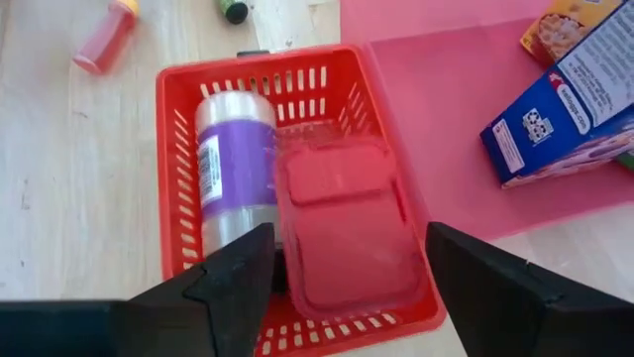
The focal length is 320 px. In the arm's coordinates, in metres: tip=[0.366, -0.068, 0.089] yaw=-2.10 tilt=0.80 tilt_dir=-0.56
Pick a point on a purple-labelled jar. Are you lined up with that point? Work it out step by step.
Purple-labelled jar: at (233, 158)
Where the gripper would land if it went straight down: (347, 239)
Offset right in the picture ≈ -0.053 m
Offset up in the picture ≈ 0.049 m
Picture right, in the arm's axes = (cos(yaw), sin(yaw)) = (cos(-2.10), sin(-2.10)) = (-0.505, -0.863)
Picture up, in the arm's axes = (-sin(yaw), cos(yaw)) = (0.863, -0.505)
Move = offset right · picture right + offset up · picture up = -0.053 · (-0.505, -0.863) + 0.049 · (0.863, -0.505) = (0.069, 0.021) m
Target = tip + move = (0.366, -0.068) + (0.069, 0.021) = (0.435, -0.047) m
Distance to move = √(0.069² + 0.021²) = 0.072 m
Lined up (within 0.02 m)? 0.072 ≥ 0.02, so no
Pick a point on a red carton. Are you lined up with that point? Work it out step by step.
Red carton: at (341, 223)
Where the gripper would land if it went straight down: (347, 239)
Offset right in the picture ≈ -0.002 m
Offset up in the picture ≈ 0.005 m
Picture right, in the arm's axes = (cos(yaw), sin(yaw)) = (cos(-2.10), sin(-2.10)) = (-0.505, -0.863)
Picture up, in the arm's axes = (-sin(yaw), cos(yaw)) = (0.863, -0.505)
Move = offset right · picture right + offset up · picture up = -0.002 · (-0.505, -0.863) + 0.005 · (0.863, -0.505) = (0.005, -0.001) m
Target = tip + move = (0.366, -0.068) + (0.005, -0.001) = (0.371, -0.069) m
Distance to move = √(0.005² + (-0.001)²) = 0.005 m
Lined up (within 0.02 m)? 0.005 < 0.02, so yes
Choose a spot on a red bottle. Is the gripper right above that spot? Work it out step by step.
Red bottle: at (104, 36)
Where the gripper would land if it went straight down: (347, 239)
Offset right in the picture ≈ -0.166 m
Offset up in the picture ≈ 0.163 m
Picture right, in the arm's axes = (cos(yaw), sin(yaw)) = (cos(-2.10), sin(-2.10)) = (-0.505, -0.863)
Picture up, in the arm's axes = (-sin(yaw), cos(yaw)) = (0.863, -0.505)
Move = offset right · picture right + offset up · picture up = -0.166 · (-0.505, -0.863) + 0.163 · (0.863, -0.505) = (0.224, 0.061) m
Target = tip + move = (0.366, -0.068) + (0.224, 0.061) = (0.590, -0.007) m
Distance to move = √(0.224² + 0.061²) = 0.232 m
Lined up (within 0.02 m)? 0.232 ≥ 0.02, so no
